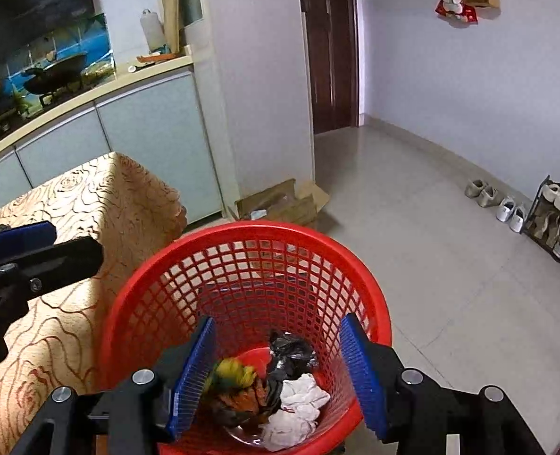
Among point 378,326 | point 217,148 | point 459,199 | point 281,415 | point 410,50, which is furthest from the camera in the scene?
point 410,50

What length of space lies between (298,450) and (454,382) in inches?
33.57

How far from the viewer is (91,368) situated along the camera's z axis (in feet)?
0.504

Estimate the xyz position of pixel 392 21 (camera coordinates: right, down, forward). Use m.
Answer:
(0.761, -1.428, 1.515)

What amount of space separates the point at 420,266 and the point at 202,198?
3.206ft

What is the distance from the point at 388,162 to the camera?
1716 millimetres

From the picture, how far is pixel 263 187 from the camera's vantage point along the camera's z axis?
3.555 ft

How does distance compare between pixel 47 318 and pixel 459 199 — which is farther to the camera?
pixel 459 199

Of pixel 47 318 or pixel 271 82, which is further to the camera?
pixel 271 82

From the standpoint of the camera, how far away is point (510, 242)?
1.083m

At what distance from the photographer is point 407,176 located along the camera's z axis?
1.570 meters

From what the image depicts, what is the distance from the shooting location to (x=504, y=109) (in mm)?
1149

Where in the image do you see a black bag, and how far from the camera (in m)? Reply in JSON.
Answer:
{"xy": [288, 351], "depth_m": 0.294}

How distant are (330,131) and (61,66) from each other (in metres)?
1.877

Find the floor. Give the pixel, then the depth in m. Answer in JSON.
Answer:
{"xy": [446, 271], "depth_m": 1.018}

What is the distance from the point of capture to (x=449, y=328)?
32.60 inches

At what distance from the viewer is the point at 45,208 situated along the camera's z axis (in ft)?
1.134

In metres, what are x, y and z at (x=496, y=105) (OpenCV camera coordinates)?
(1.206, -0.717, 1.185)

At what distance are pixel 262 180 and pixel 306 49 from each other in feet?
1.647
